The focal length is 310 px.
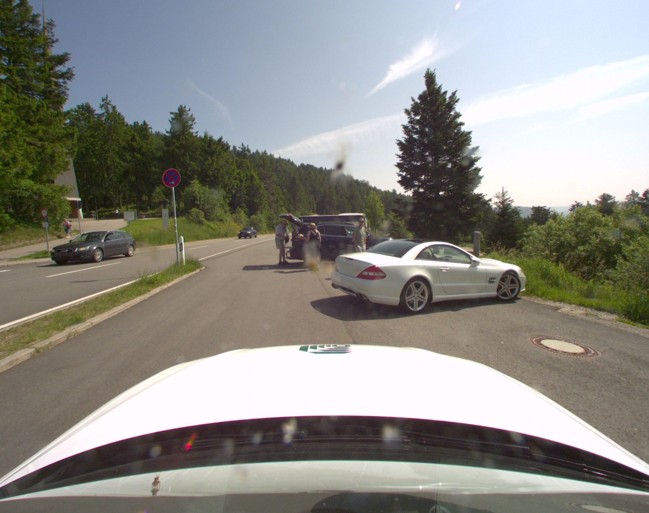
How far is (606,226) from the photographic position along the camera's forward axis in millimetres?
17991

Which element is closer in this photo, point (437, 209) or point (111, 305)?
point (111, 305)

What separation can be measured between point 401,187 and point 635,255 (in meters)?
13.0

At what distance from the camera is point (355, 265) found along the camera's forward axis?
5843 millimetres

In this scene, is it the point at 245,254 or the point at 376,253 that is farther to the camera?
the point at 245,254

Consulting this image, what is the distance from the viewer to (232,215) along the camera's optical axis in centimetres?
6411

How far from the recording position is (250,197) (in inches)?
3084

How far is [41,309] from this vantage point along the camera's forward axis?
232 inches

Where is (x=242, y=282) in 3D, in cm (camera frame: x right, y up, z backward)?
(-223, -67, -857)

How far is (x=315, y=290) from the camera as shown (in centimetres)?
759

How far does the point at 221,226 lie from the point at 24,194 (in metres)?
31.6

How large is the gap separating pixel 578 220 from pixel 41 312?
25602 mm

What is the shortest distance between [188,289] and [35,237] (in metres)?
25.3

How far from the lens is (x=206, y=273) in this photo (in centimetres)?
1005

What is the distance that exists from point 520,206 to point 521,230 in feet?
7.00

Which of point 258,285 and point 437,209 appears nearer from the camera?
point 258,285

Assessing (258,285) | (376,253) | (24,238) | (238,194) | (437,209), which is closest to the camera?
(376,253)

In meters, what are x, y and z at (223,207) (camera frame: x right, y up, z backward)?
(-19.58, 9.44, -59.83)

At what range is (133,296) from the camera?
21.9 feet

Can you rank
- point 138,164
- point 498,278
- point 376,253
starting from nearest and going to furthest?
1. point 376,253
2. point 498,278
3. point 138,164

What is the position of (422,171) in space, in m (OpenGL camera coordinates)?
(6.05, 5.15, -18.85)

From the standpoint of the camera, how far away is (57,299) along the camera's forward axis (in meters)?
6.63

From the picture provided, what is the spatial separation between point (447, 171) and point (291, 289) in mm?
14493
